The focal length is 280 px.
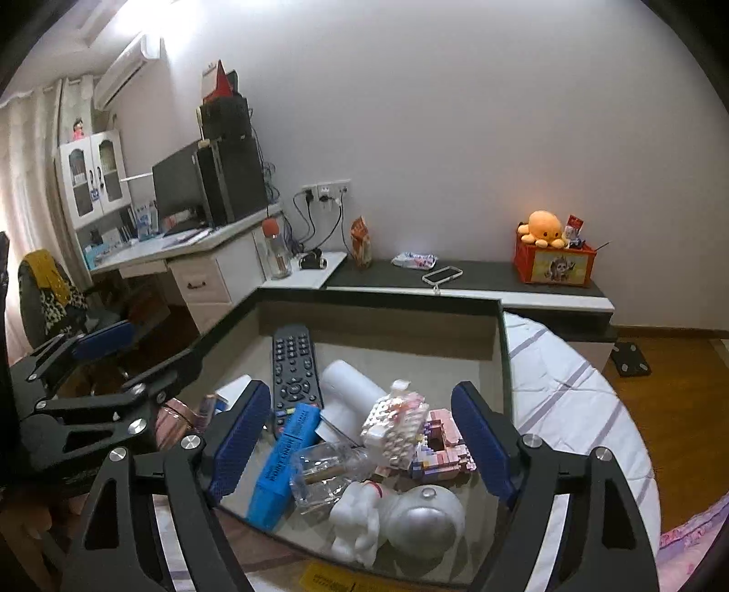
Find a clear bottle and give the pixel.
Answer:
(326,474)

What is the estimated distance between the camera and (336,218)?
1.24 metres

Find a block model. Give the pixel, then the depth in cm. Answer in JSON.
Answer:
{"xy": [438, 449], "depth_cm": 15.9}

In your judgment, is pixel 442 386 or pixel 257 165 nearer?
pixel 442 386

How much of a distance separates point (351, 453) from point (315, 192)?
1.24m

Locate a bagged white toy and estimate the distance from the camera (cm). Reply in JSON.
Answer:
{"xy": [397, 428], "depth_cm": 14.2}

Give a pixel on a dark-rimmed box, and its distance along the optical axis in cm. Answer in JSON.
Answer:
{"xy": [504, 360], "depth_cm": 18.5}

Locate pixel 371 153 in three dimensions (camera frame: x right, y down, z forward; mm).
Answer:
(53, -667, 1047)

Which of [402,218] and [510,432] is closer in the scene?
[510,432]

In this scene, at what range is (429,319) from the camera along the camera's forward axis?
0.27 m

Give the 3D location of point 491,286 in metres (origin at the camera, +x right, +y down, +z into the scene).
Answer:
(0.489, -0.096, 0.956)

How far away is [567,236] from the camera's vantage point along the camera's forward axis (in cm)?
90.0

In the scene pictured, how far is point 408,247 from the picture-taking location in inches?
48.63

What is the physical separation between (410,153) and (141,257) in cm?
128.4

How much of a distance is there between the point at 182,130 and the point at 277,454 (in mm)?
1818

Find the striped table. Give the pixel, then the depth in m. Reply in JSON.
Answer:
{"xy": [570, 401], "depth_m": 0.184}

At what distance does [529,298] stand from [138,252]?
180.2 centimetres

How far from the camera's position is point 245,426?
8.9cm

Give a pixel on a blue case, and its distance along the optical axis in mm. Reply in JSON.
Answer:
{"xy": [280, 465], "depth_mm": 165}

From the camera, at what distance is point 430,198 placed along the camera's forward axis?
108.8 cm

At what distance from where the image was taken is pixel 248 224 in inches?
41.36

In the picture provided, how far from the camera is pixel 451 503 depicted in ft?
0.36

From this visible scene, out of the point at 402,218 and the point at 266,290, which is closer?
the point at 266,290
